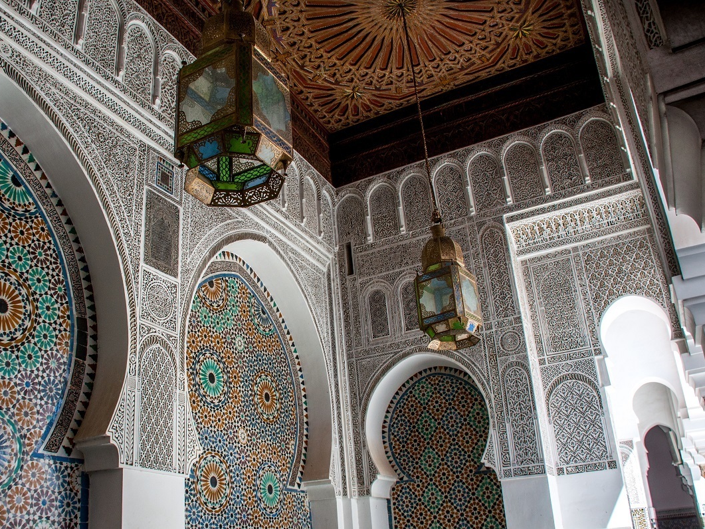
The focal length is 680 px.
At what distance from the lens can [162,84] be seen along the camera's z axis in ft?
12.1

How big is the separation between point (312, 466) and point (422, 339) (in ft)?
3.90

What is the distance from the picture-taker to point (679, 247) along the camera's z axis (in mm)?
3312

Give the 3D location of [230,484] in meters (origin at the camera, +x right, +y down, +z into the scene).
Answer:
(-0.69, 1.24, 3.81)

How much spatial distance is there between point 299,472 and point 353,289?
1.47 meters

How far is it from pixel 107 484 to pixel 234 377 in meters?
1.39

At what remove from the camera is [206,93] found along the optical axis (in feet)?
7.13

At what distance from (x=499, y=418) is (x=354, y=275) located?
1541 millimetres

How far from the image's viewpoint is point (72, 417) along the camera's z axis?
2867 millimetres

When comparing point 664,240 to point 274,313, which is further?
point 274,313

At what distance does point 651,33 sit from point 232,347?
10.5ft

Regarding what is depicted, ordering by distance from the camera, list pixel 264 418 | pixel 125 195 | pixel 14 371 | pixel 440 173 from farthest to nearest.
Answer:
pixel 440 173, pixel 264 418, pixel 125 195, pixel 14 371

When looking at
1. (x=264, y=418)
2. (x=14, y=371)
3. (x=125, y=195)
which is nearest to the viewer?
(x=14, y=371)

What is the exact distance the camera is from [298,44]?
462cm

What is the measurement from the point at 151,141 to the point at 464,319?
1849 millimetres

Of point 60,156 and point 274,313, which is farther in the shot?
point 274,313

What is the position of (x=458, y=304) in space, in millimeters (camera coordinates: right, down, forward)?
(534, 203, 3454)

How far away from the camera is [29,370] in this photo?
2.73 m

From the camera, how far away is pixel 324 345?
16.1 ft

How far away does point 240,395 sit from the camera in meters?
4.14

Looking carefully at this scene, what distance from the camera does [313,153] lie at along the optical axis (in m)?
5.37

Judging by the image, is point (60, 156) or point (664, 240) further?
point (664, 240)

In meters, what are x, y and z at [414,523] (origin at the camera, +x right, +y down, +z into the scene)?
(0.44, 1.84, 4.83)
